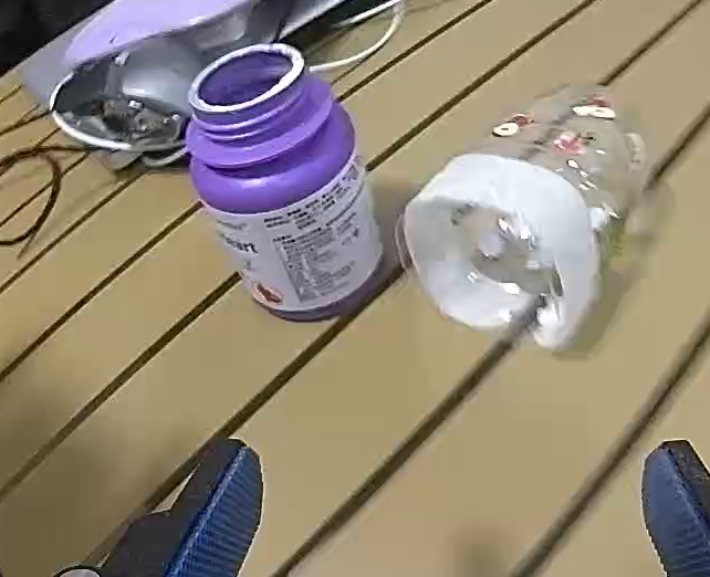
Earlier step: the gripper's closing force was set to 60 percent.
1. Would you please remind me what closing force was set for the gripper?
60 percent
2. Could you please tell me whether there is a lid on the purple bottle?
No, it's open.
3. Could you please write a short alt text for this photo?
An open purple bottle stands beside a clear container lying on its side on a slatted tan table.
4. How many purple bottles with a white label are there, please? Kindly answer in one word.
One
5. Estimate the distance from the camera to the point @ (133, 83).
12.7 inches, roughly.
